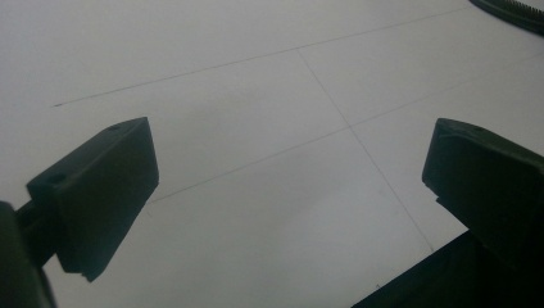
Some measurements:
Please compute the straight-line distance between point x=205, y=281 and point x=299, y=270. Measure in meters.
0.056m
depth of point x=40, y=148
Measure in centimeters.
17.6cm
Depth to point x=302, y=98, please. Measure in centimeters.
23.4cm
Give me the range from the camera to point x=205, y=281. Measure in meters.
0.158m
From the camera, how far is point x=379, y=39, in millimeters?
288mm
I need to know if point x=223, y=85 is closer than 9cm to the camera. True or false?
false
